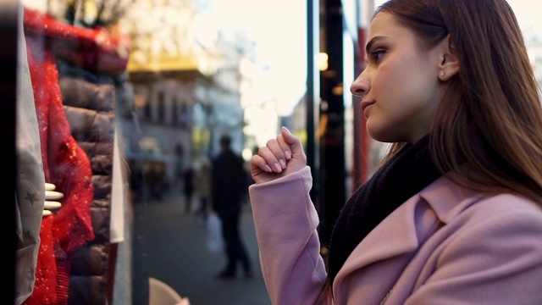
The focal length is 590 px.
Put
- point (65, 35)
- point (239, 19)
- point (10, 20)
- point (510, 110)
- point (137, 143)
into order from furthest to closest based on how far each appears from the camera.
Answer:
point (239, 19)
point (137, 143)
point (65, 35)
point (510, 110)
point (10, 20)

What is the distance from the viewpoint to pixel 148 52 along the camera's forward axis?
7.99 meters

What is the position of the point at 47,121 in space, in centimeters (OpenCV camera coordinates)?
(-62, -9, 162)

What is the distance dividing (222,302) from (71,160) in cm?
276

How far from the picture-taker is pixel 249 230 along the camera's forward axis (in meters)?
5.62

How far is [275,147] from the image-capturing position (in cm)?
126

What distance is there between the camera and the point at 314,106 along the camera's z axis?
9.16ft

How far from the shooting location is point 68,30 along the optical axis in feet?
5.88

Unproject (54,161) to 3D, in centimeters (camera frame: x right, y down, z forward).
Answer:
(-61, 3, 165)

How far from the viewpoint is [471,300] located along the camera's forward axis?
2.86ft

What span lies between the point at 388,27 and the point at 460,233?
1.46 ft

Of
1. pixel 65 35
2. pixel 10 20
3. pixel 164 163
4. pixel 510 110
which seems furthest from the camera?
pixel 164 163

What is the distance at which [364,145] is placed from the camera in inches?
231

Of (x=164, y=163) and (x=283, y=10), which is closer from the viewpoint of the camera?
(x=283, y=10)

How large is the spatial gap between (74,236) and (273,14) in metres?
3.10

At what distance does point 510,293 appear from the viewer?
88 centimetres

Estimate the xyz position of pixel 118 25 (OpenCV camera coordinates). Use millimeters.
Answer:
(-634, -528, 2441)

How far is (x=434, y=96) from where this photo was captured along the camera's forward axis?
43.6 inches

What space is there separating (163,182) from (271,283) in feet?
31.0

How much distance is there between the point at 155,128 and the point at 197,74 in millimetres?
1916

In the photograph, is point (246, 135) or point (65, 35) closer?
point (65, 35)

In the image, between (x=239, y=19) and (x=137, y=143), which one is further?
(x=239, y=19)

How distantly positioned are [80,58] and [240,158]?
4828 mm
